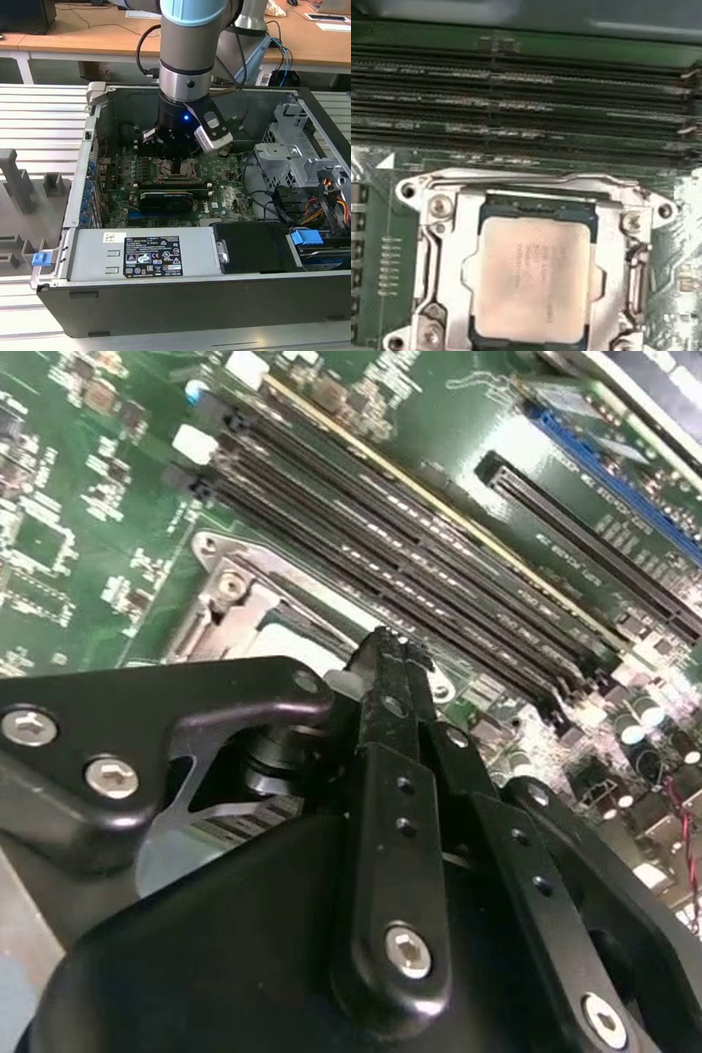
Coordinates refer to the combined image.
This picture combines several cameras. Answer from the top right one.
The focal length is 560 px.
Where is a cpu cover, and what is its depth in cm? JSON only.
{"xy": [635, 288], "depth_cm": 19.8}
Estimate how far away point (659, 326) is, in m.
0.202
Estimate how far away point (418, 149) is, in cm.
20.4
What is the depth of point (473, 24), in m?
0.208
